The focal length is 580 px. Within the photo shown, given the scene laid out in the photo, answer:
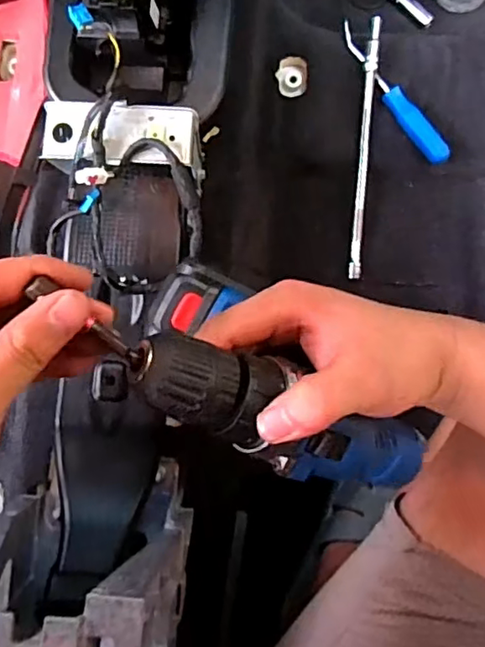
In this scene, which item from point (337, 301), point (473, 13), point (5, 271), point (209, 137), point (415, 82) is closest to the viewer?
point (5, 271)

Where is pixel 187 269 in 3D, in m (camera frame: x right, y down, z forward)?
(-0.044, -0.044, 0.459)

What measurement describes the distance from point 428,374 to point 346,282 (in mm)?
370

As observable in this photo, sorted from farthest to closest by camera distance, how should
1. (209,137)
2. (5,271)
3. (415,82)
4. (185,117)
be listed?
(415,82) > (209,137) > (185,117) > (5,271)

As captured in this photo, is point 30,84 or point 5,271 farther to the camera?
point 30,84

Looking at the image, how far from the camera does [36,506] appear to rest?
1.997ft

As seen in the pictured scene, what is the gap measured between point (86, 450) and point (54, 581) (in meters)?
0.102

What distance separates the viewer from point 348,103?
649mm

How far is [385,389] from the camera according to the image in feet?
0.976

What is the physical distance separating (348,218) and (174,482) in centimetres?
34.2

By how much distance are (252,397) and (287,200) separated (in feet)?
1.331

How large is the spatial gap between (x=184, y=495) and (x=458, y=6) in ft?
2.246

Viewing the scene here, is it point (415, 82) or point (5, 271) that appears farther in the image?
point (415, 82)

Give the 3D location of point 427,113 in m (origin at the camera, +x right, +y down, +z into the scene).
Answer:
(0.214, -0.243, 0.646)

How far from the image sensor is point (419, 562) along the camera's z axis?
0.430 meters

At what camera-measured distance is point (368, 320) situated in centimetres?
32.5

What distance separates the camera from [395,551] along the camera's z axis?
0.448 metres

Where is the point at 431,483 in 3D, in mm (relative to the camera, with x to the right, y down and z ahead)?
(135, 110, 448)

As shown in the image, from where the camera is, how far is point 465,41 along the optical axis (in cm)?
65.8

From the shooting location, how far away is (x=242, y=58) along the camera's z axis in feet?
2.005

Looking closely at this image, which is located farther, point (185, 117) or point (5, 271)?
point (185, 117)

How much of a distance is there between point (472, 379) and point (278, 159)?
389mm

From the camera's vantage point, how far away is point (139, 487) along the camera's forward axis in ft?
1.832
